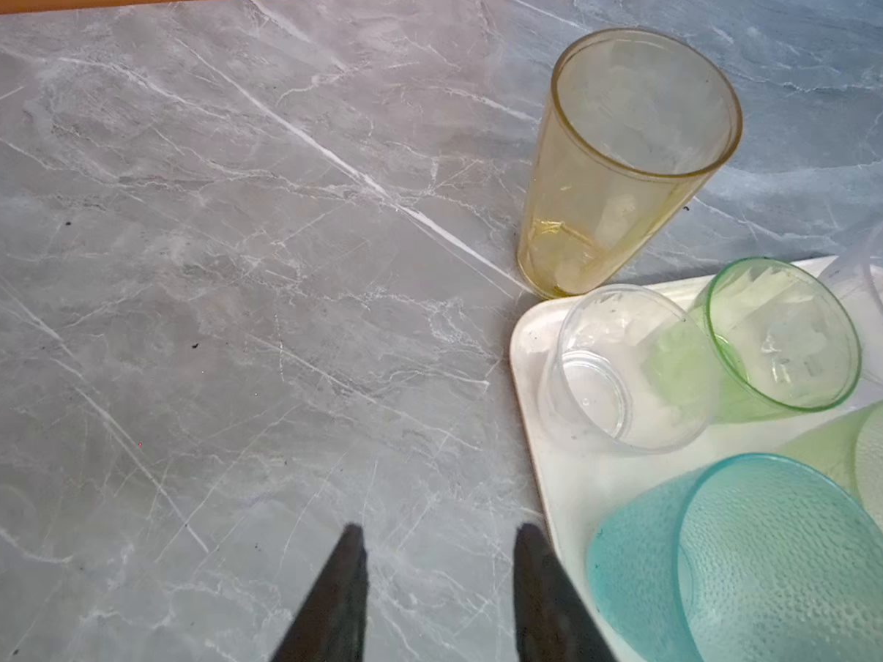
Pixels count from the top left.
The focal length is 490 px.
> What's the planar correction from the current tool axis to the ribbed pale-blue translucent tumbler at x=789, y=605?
Right 0.110 metres; down 0.069 metres.
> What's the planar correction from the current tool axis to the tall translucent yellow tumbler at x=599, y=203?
Right 0.072 metres; up 0.015 metres.
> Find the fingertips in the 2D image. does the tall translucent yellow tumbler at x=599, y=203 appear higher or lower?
Higher.
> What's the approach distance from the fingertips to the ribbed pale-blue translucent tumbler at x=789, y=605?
Approx. 0.032 metres.
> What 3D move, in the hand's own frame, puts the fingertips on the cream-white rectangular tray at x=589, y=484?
Right 0.083 metres; down 0.132 metres; forward 0.132 metres.
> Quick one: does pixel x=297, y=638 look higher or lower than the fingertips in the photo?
Lower.
